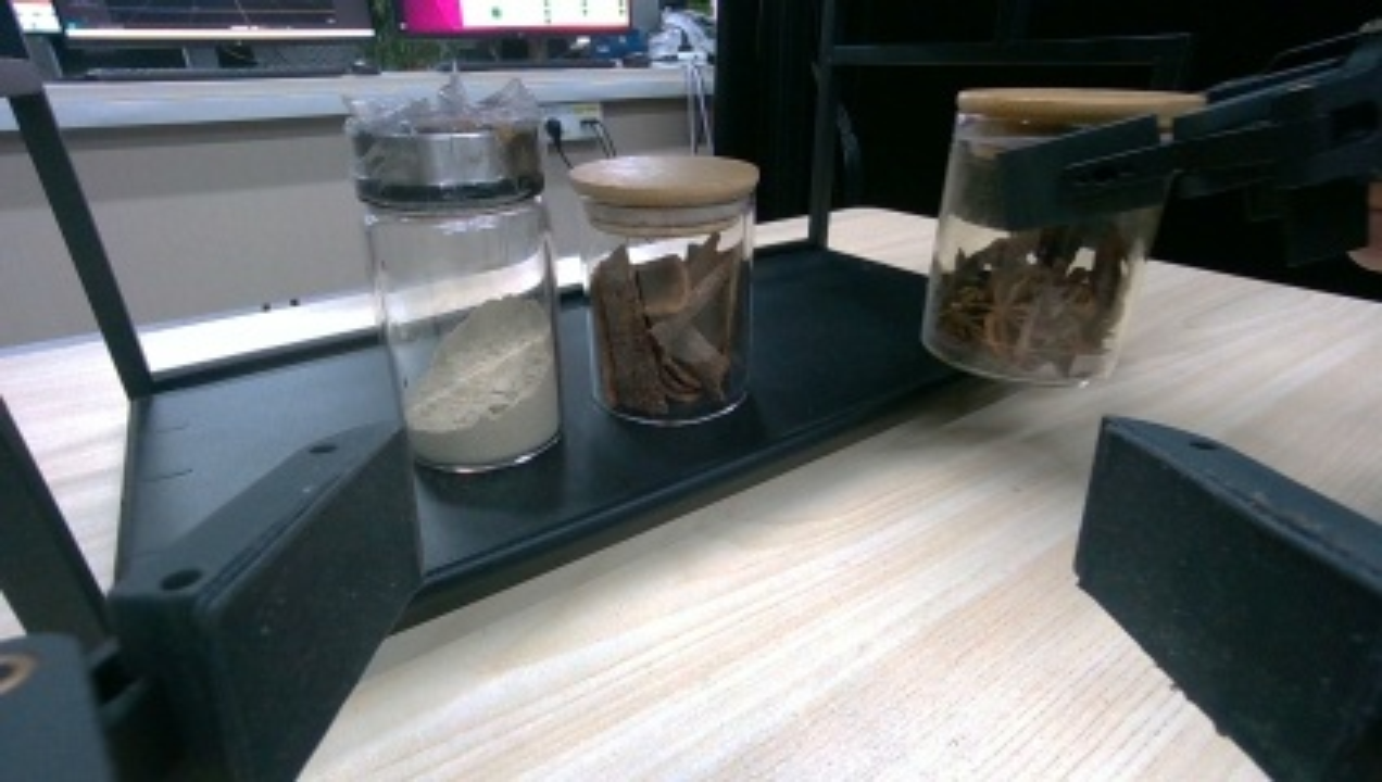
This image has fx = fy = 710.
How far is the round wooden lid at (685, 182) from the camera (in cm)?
23.8
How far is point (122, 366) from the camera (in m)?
0.282
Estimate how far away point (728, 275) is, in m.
0.251
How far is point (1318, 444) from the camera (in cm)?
26.2
